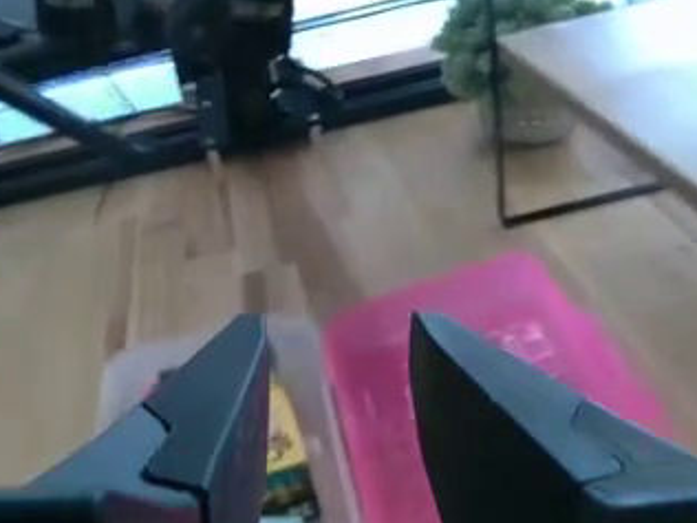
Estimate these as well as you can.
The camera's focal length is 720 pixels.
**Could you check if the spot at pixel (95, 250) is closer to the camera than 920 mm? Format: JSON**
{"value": true}

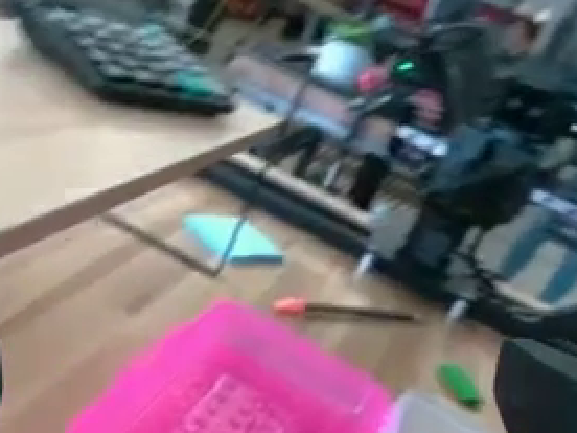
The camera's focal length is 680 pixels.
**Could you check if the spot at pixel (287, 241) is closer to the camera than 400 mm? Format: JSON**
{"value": false}

